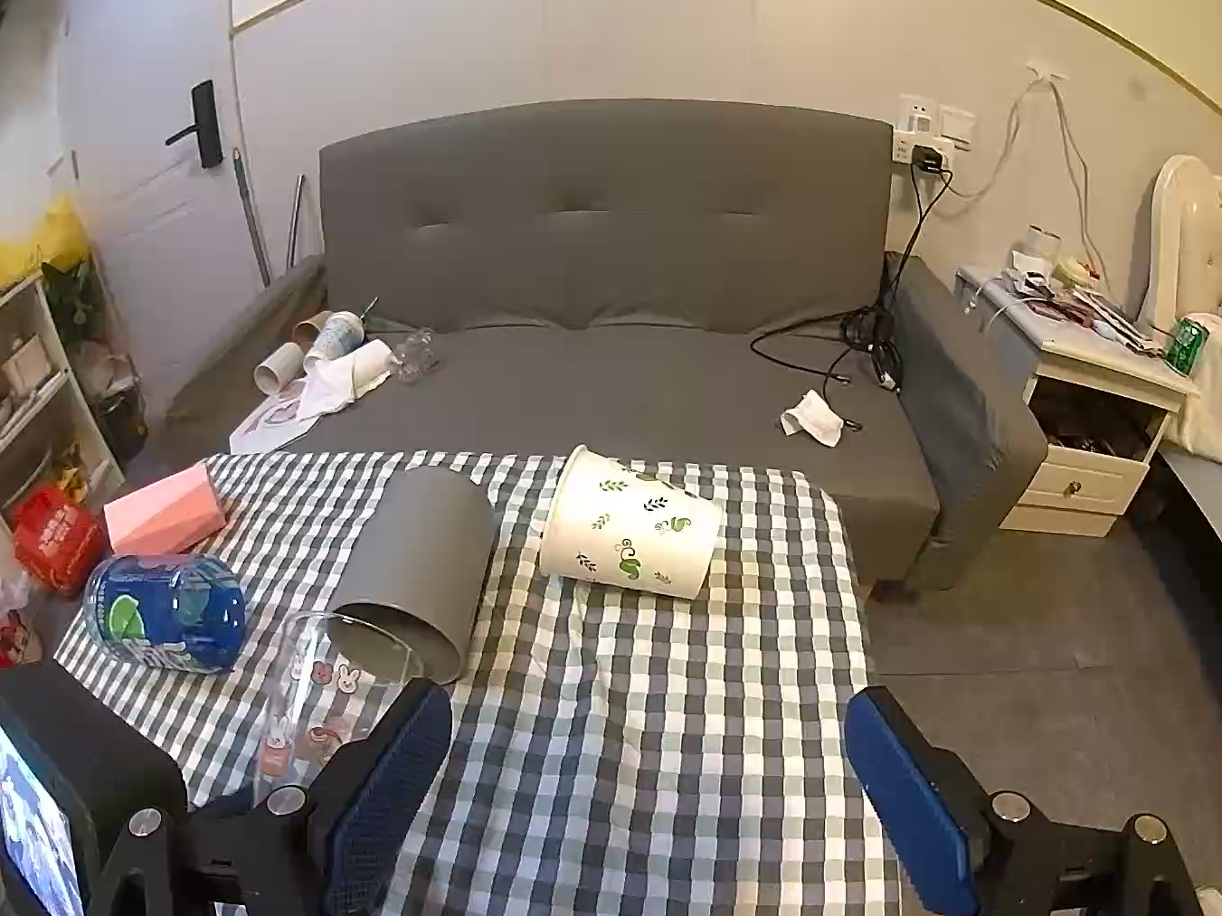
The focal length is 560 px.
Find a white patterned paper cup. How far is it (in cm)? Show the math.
Position in the image: (628, 529)
Edges: (552, 505), (711, 554)
Apparent size = sqrt((711 - 552)^2 + (554 - 505)^2) = 166 px
Physical size ≈ 8.0 cm
Depth = focal length * physical size / apparent size = 560 * 8.0 / 166 = 27.0 cm
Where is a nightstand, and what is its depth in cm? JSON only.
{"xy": [1084, 472], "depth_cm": 91.5}
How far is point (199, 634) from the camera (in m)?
0.231
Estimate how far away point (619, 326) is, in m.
1.006
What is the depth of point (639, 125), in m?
0.795
